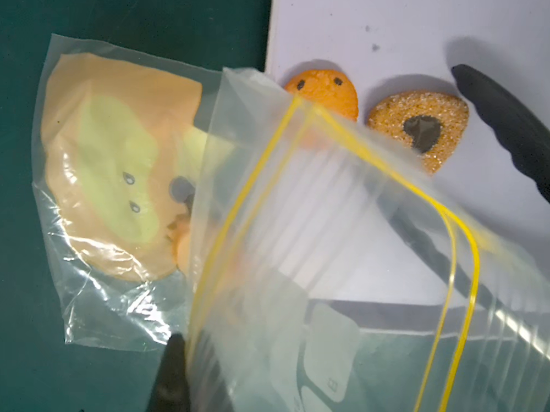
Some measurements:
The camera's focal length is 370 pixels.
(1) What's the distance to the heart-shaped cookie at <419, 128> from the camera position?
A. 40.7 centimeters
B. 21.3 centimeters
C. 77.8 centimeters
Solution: B
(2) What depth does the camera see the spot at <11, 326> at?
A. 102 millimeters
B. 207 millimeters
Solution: B
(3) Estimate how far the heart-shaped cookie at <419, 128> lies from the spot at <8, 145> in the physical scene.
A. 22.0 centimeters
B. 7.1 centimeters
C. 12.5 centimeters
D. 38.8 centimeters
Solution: A
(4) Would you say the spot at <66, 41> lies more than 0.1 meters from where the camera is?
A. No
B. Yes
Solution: B
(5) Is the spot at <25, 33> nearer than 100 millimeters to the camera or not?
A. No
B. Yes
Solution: A
